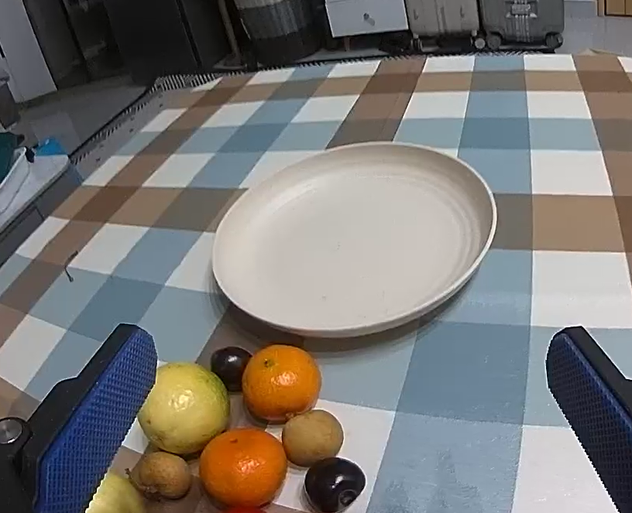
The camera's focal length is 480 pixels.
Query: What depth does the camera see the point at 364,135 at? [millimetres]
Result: It's about 460 millimetres away.
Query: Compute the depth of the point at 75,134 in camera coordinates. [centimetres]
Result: That's 213.7 centimetres.
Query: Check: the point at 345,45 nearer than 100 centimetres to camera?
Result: No.
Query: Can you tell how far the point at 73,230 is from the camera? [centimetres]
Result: Roughly 45.6 centimetres.
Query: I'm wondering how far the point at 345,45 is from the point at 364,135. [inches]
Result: ~66.9 inches
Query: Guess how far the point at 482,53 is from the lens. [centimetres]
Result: The depth is 164.6 centimetres.
